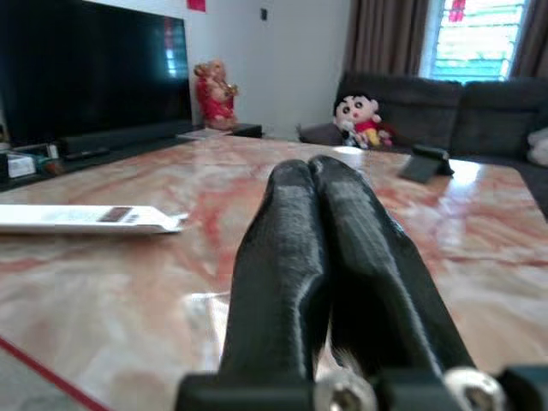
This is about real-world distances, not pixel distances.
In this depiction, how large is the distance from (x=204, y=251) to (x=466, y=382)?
0.395m

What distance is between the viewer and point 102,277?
0.377 meters

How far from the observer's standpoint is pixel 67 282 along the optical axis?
369mm

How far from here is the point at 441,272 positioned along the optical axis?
39.0 centimetres

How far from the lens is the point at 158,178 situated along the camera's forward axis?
71.7cm

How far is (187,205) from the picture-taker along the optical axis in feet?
1.883

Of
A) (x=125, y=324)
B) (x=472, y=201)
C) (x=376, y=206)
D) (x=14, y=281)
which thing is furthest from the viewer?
(x=472, y=201)

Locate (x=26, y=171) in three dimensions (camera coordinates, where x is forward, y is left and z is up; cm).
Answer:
(125.3, 91.2, 11.5)

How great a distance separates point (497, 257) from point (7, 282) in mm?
568

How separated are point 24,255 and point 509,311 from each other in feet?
1.797

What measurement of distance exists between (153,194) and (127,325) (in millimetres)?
350

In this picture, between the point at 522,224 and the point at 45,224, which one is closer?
the point at 45,224

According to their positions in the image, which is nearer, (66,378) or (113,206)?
(66,378)

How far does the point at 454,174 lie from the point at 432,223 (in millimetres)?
303

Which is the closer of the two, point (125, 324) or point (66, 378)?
point (66, 378)

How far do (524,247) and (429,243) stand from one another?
0.405ft

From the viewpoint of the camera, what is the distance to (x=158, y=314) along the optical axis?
1.053 ft

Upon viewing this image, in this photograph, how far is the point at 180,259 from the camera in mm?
412

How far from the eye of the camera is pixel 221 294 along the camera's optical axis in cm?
35.1

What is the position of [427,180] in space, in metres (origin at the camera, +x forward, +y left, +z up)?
(0.683, -0.308, 0.045)

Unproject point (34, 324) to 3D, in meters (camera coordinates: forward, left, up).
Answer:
(0.309, 0.218, -0.110)

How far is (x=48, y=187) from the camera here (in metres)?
0.667

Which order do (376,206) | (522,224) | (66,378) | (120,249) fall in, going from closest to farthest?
(376,206), (66,378), (120,249), (522,224)
